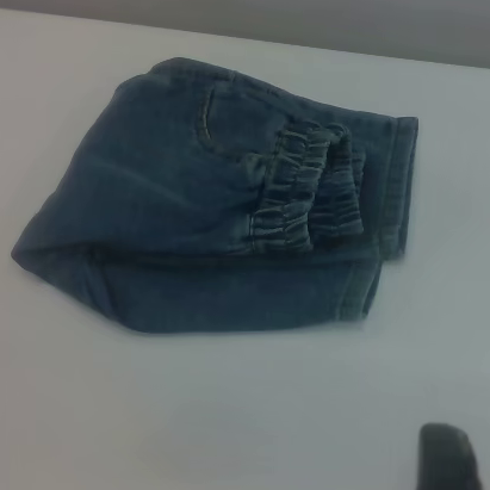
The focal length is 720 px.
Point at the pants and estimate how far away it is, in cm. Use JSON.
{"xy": [174, 225], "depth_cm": 54.8}
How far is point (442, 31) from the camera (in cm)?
79.7
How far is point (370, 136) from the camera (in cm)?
65.1
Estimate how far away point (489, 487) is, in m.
0.463
